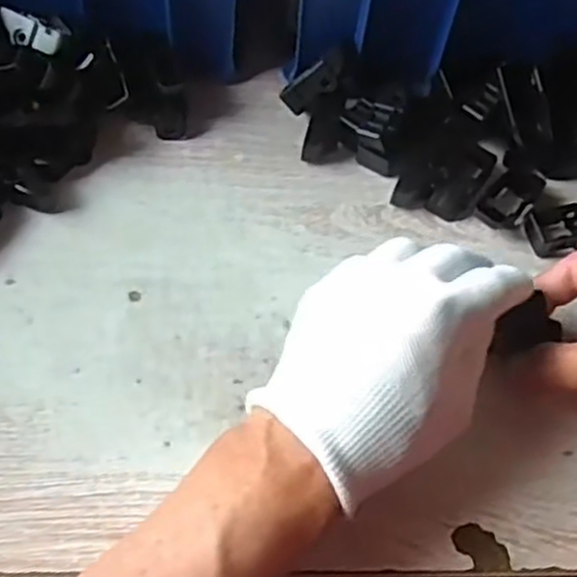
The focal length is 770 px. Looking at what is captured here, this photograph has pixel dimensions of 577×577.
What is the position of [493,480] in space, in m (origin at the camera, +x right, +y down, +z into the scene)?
(0.098, 0.092, 0.373)

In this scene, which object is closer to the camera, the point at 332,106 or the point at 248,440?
the point at 248,440

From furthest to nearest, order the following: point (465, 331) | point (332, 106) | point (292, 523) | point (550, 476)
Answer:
point (332, 106) > point (550, 476) > point (465, 331) > point (292, 523)

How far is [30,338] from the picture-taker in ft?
1.287

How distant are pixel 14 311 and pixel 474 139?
0.920 ft

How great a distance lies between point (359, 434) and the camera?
0.314 metres

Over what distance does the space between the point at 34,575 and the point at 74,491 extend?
0.125 feet

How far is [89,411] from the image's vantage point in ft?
1.228

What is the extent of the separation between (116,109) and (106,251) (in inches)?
3.70

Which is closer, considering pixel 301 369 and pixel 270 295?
pixel 301 369

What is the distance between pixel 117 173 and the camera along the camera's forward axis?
44.6cm

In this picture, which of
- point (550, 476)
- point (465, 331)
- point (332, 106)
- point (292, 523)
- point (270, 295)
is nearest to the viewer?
point (292, 523)

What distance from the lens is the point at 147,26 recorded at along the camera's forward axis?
17.81 inches

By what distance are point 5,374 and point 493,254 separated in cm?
27.3

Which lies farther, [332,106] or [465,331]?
[332,106]

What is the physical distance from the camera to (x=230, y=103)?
1.578 ft

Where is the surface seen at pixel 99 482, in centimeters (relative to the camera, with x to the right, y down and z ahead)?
(-8.7, 8.9, 35.8)

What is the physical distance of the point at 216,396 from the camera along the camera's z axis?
1.267 feet

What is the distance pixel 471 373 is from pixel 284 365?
3.32 inches

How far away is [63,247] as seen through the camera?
0.420 m

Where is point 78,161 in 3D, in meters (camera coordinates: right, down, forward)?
(-0.122, -0.074, 0.446)

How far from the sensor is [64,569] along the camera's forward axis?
1.116 feet

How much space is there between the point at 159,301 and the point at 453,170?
0.615ft
